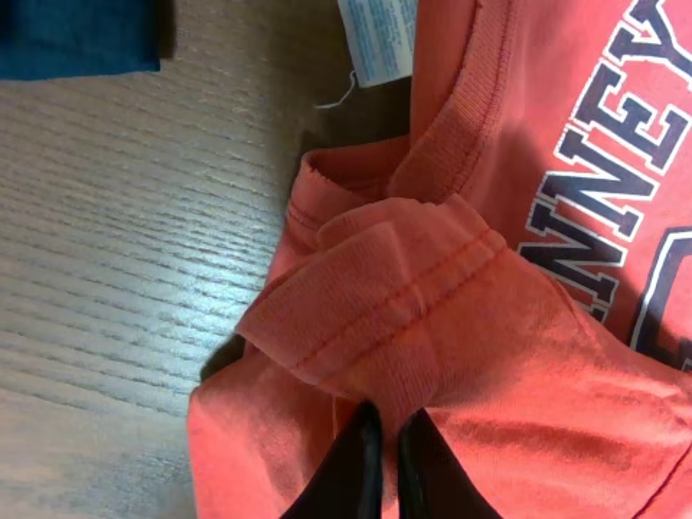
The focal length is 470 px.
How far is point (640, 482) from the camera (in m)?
0.204
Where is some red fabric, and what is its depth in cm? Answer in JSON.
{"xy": [661, 229], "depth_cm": 18.0}
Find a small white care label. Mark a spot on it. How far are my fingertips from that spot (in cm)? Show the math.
Where the fingertips would meet: at (385, 426), depth ≈ 9.5 cm
Small white care label: at (375, 52), depth ≈ 14.6 cm
Forward = object depth - fingertip depth = 14.6 - 9.5 = 5.1 cm
Right of the fingertips ≈ -0.4 cm
Down from the fingertips ≈ -9.9 cm
Straight-line distance = √(forward² + right² + down²) = √(5.1² + (-0.4)² + (-9.9)²) = 11.1 cm
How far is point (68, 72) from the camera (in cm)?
12.6
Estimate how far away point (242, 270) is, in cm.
16.0
